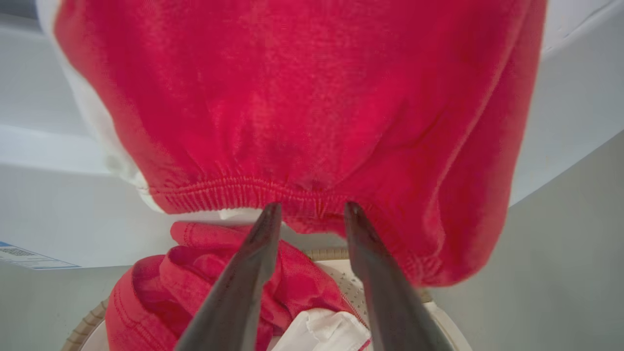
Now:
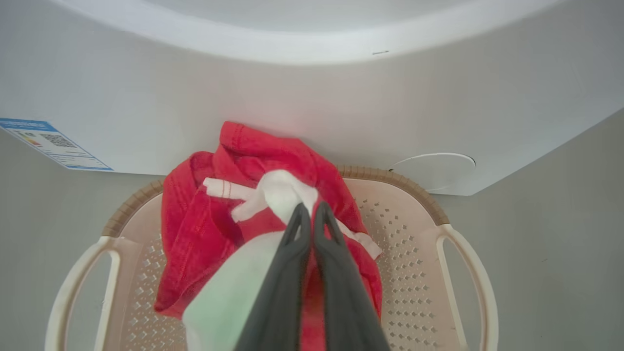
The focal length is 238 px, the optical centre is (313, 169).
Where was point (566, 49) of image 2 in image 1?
[535, 108]
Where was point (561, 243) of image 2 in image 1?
[569, 275]
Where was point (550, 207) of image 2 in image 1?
[550, 236]
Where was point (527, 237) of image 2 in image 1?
[533, 275]
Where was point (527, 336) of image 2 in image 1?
out of view
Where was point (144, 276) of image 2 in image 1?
out of view
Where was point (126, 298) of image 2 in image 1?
out of view
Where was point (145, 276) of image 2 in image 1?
out of view
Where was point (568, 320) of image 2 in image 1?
out of view
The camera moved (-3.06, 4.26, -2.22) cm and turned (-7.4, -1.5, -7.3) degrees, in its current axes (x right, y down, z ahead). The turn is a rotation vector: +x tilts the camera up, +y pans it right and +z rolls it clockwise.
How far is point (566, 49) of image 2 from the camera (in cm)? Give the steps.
Same point in image 1: (535, 108)
Lens distortion: too large to triangulate
Depth by eye ≈ 14.1 cm
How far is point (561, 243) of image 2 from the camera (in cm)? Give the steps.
Same point in image 1: (569, 275)
Lens distortion: too large to triangulate
Depth by eye ≈ 36.3 cm
